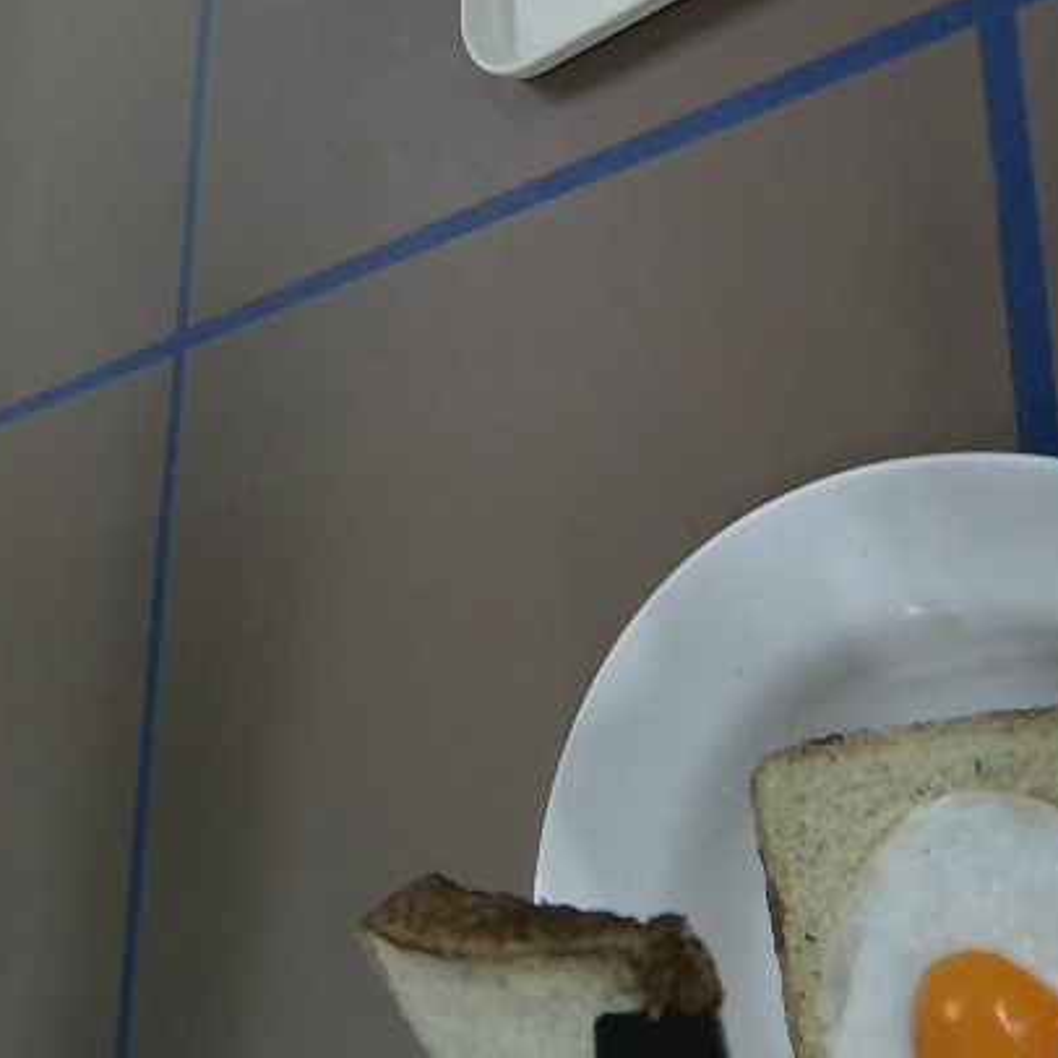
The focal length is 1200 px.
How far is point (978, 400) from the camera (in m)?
0.293
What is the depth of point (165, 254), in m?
0.604
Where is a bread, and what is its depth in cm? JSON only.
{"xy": [493, 973], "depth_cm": 15.4}
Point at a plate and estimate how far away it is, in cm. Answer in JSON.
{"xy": [905, 590], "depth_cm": 27.0}
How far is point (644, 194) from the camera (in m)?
0.383
